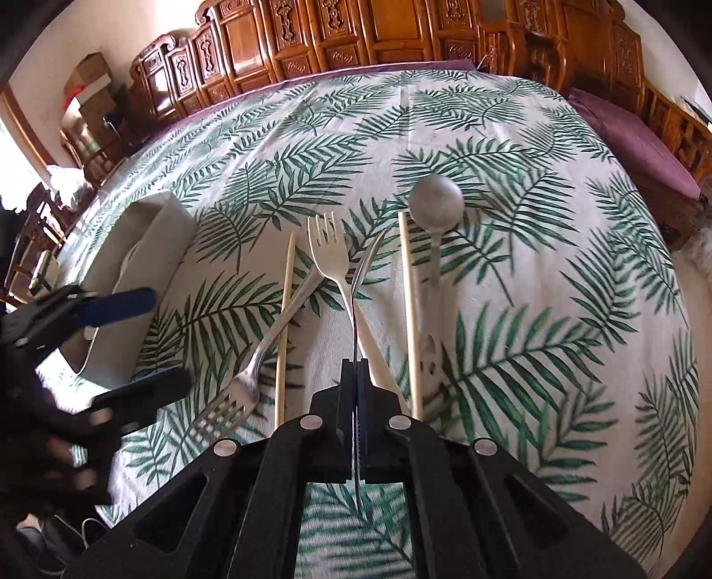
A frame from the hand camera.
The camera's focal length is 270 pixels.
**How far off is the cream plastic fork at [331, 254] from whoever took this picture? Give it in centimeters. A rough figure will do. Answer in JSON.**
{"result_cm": 19}

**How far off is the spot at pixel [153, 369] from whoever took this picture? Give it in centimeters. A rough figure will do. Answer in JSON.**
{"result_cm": 19}

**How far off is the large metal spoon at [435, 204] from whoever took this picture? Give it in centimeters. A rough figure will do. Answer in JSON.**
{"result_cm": 19}

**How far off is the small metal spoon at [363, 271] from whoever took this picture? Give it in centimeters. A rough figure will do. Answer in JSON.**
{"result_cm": 18}

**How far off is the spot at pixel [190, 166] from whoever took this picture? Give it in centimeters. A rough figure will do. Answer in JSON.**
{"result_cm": 36}

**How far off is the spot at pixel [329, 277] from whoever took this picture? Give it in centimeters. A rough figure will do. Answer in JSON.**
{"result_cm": 18}

